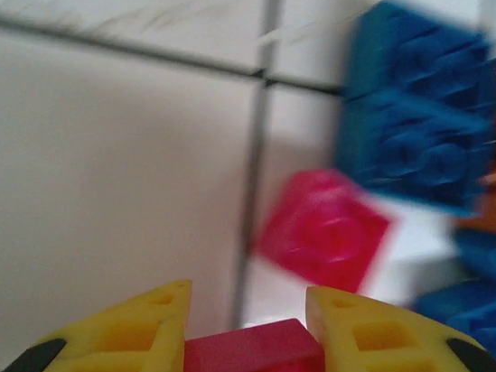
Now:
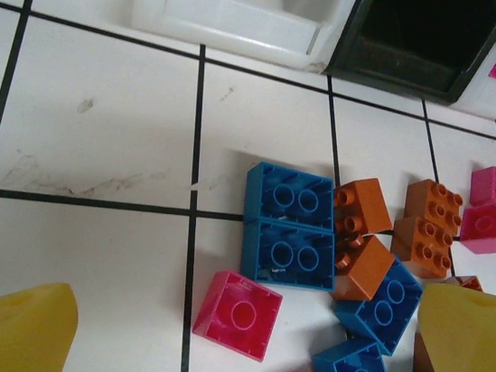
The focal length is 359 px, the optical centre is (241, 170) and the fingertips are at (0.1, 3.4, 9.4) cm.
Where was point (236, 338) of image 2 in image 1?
[319, 271]
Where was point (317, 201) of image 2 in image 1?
[467, 76]
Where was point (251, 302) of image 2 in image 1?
[348, 222]
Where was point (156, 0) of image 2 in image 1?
out of view
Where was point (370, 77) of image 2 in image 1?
out of view
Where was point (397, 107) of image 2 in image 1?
out of view
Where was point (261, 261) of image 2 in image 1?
[369, 160]
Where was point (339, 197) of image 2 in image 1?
out of view
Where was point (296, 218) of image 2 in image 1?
[432, 100]
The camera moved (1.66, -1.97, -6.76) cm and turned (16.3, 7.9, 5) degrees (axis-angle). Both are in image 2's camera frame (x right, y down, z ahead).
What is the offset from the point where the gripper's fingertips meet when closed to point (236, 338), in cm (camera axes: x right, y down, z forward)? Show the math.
Same point in image 1: (319, 271)
Lens distortion: small
Corrected for the turn = (319, 271) rotated by (-16.3, -7.9, -5) degrees = (289, 384)
Shift in x = 289 - 236 = 53 px
Pixels from centre = 289 - 241 = 48 px
Depth = (focal length * move right - pixels from centre * move ahead) / shift = (359 * 1.66 - 48 * (-6.76)) / 53 = (595.94 - (-324.48)) / 53 = 920.42 / 53 = 17.4 cm
Right of the camera = (x - centre x) * depth / focal length = (236 - 241) * 17.4 / 359 = -0.2 cm
Down from the camera = (y - centre y) * depth / focal length = (338 - 170) * 17.4 / 359 = 8.1 cm
From the fingertips = (right, down, depth) - fingertips = (-0.2, 8.1, 17.4) - (0.1, 3.4, 9.4) = (-0.3, 4.7, 8.0) cm
Between the fingers? no
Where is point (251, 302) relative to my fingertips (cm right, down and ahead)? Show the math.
Same point in image 1: (348, 222)
Lens distortion: small
Corrected for the turn = (348, 222) rotated by (-16.3, -7.9, -5) degrees = (311, 322)
Shift in x = 311 - 251 = 60 px
Pixels from centre = 311 - 241 = 70 px
Depth = (focal length * move right - pixels from centre * move ahead) / shift = (359 * 1.66 - 70 * (-6.76)) / 60 = (595.94 - (-473.2)) / 60 = 1069.14 / 60 = 17.8 cm
Right of the camera = (x - centre x) * depth / focal length = (251 - 241) * 17.8 / 359 = 0.5 cm
Down from the camera = (y - centre y) * depth / focal length = (302 - 170) * 17.8 / 359 = 6.5 cm
From the fingertips = (right, down, depth) - fingertips = (0.5, 6.5, 17.8) - (0.1, 3.4, 9.4) = (0.4, 3.1, 8.4) cm
Between the fingers? no
